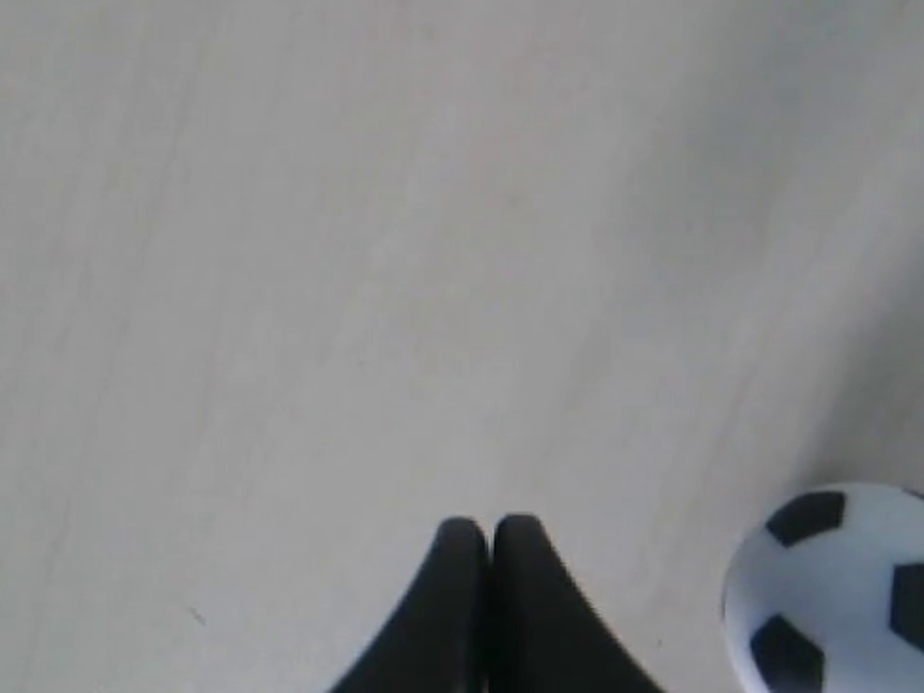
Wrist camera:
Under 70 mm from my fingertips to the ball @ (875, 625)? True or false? true
